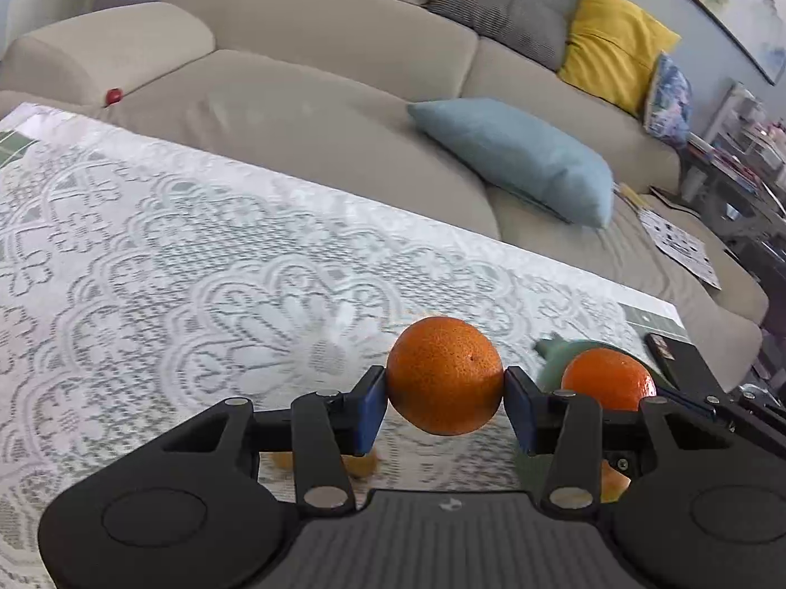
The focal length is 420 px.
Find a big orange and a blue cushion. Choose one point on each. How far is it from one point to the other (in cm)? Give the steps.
Big orange: at (442, 368), depth ≈ 13.6 cm
Blue cushion: at (517, 151), depth ≈ 76.5 cm
Offset in the image plane ≈ 29.9 cm
Depth offset = 76.5 - 13.6 = 62.9 cm
Distance = √(offset in the image plane² + depth offset²) = √(29.9² + 62.9²) = 69.6 cm
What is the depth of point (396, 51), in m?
1.079
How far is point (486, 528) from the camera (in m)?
0.052
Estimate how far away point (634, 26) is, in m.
1.184
